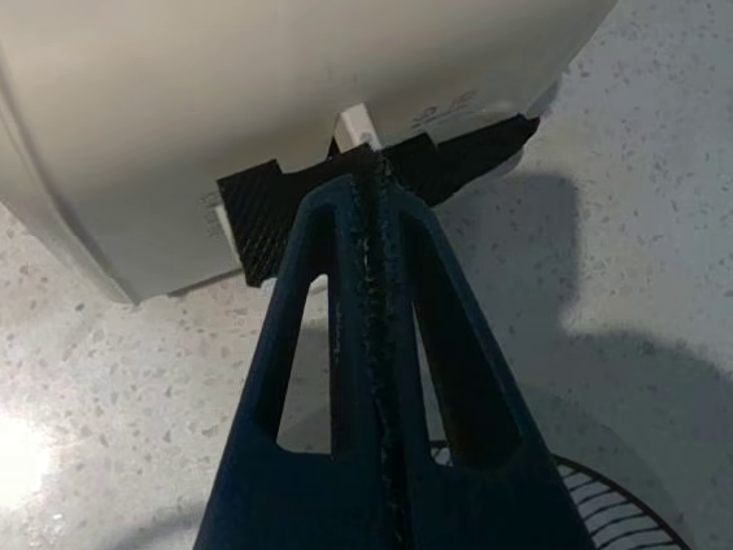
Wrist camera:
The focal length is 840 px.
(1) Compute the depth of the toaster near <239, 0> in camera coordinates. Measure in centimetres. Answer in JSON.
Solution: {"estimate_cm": 12.1}
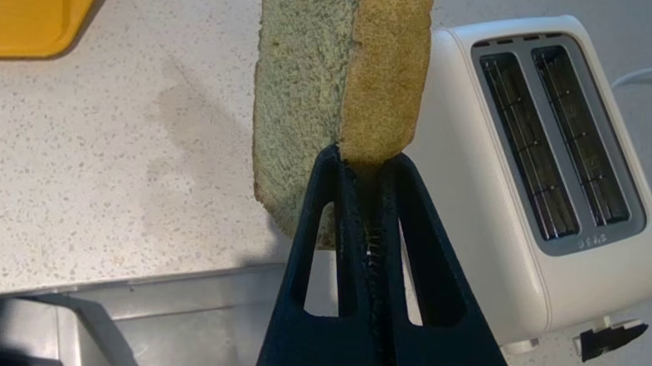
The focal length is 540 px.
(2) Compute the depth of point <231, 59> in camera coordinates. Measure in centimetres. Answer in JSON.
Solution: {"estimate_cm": 48.9}
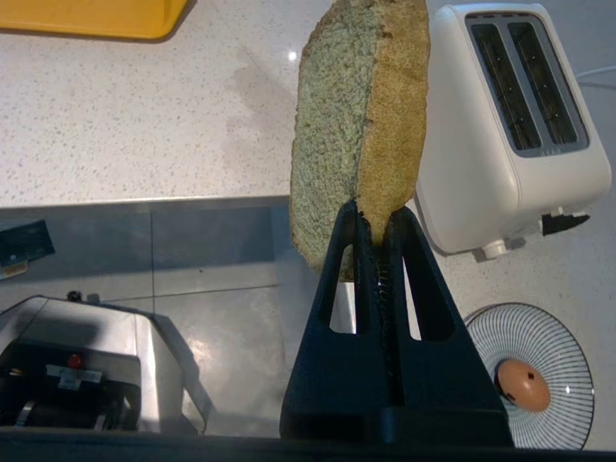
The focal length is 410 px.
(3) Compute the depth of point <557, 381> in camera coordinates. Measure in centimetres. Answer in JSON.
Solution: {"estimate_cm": 45.8}
